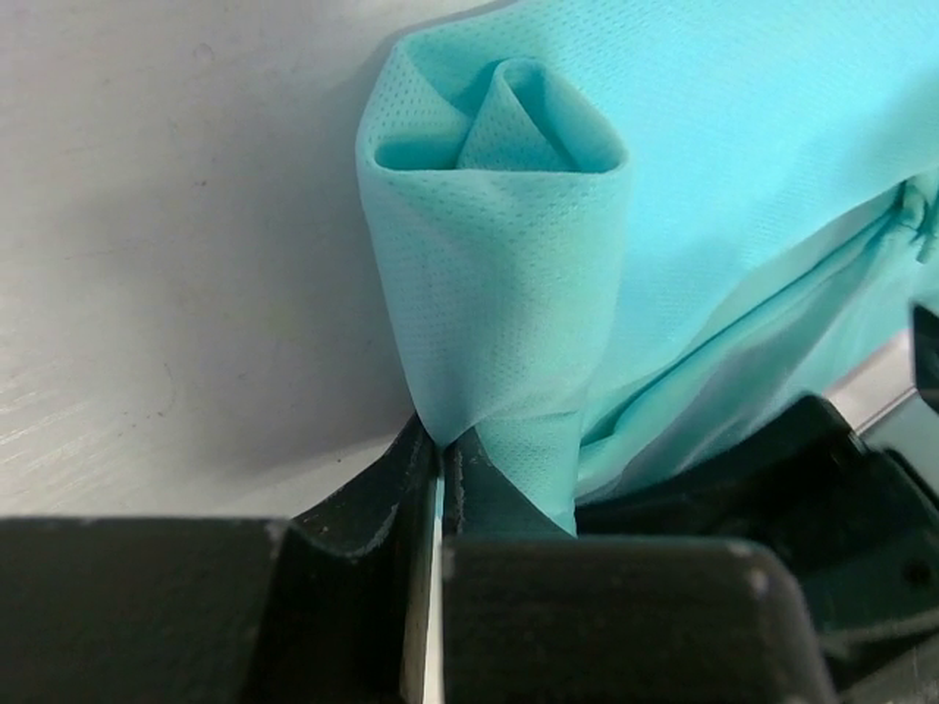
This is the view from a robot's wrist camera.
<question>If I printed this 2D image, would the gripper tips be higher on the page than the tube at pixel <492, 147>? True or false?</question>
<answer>false</answer>
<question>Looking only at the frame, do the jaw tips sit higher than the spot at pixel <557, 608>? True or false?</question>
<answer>true</answer>
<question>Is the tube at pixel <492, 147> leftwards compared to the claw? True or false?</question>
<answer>false</answer>
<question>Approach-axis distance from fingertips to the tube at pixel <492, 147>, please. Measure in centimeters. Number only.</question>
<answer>1.5</answer>
